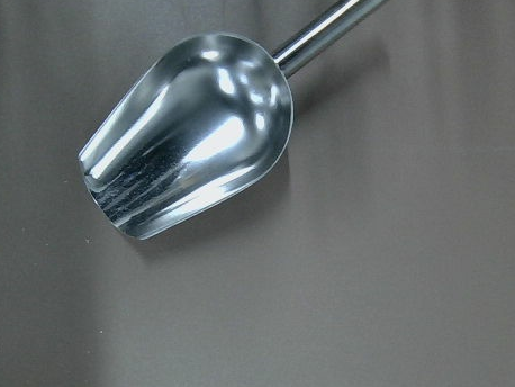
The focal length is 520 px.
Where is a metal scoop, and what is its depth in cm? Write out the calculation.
Location: (187, 133)
Endpoints: (181, 42), (287, 141)
Apparent span = √((287 - 181)² + (141 - 42)²) = 145 px
Actual span ≈ 9.1 cm
Depth = focal length · actual span / apparent span = 520 · 9.1 / 145 = 32.6 cm
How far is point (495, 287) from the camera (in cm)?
37.6
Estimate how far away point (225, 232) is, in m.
0.36
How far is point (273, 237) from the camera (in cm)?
36.5
